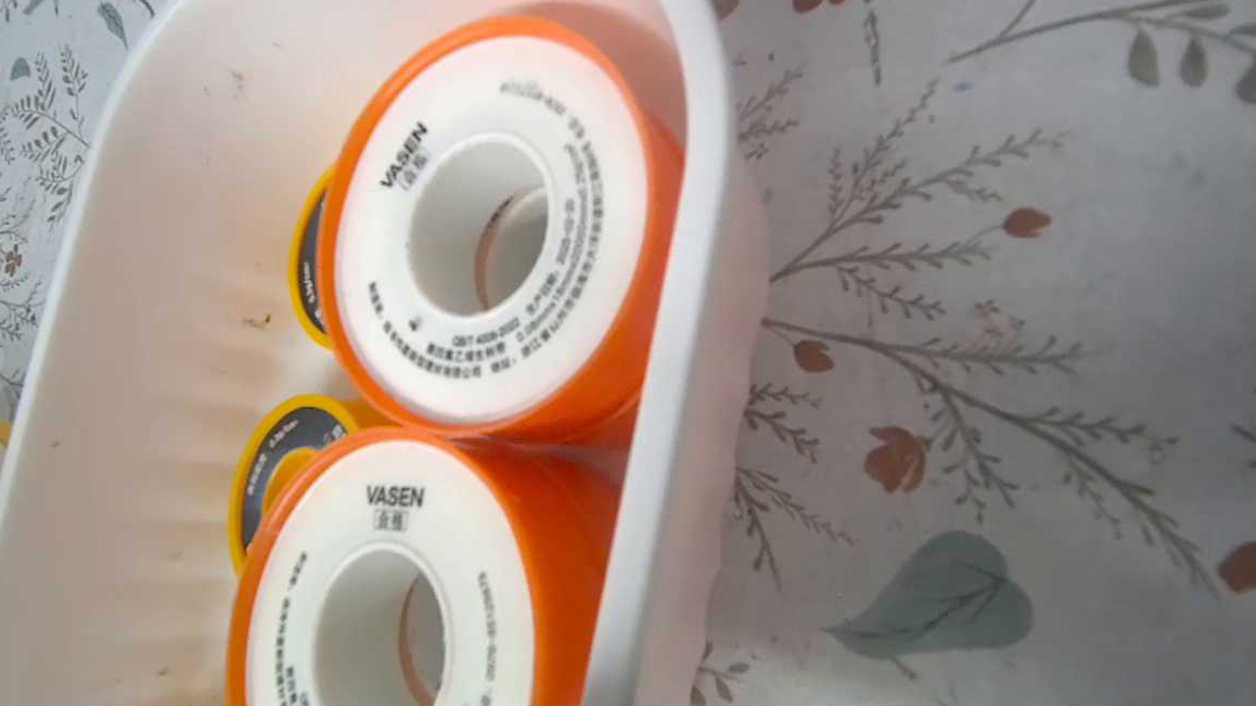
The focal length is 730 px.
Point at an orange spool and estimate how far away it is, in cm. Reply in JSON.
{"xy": [496, 223], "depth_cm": 14.4}
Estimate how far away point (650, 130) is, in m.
0.119
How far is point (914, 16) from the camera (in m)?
0.151
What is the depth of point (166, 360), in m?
0.188
